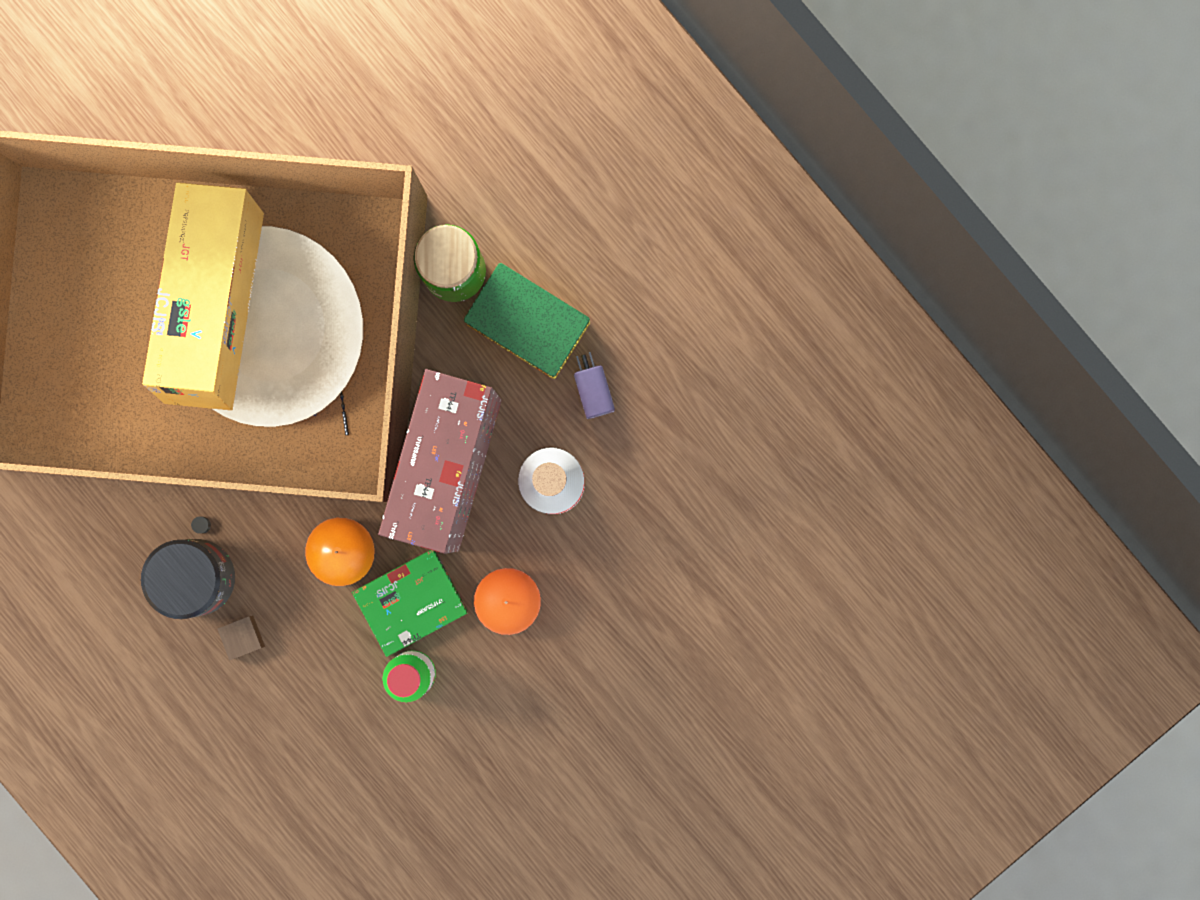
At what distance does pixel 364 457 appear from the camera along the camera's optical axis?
8.561ft

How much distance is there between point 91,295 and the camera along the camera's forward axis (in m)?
2.614

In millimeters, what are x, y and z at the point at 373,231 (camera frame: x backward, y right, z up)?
(-2616, -220, 212)

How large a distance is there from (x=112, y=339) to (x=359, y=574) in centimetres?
33.5

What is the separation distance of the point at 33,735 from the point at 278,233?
54.1cm

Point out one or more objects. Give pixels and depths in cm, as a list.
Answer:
- box [441, 463]: 237.6 cm

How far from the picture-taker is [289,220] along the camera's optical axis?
261.6cm

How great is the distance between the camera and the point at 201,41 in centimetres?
262.4

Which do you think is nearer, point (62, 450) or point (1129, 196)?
point (62, 450)

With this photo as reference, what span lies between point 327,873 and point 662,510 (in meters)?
0.477

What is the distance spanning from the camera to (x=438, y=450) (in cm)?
237.6

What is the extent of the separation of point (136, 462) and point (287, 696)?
26.9 cm

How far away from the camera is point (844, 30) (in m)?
3.242

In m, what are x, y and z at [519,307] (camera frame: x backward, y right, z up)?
(-2.581, -0.077, 0.136)

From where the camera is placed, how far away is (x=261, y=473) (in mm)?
2609

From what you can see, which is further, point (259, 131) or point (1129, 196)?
point (1129, 196)

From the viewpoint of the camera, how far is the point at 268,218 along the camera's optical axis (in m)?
2.616
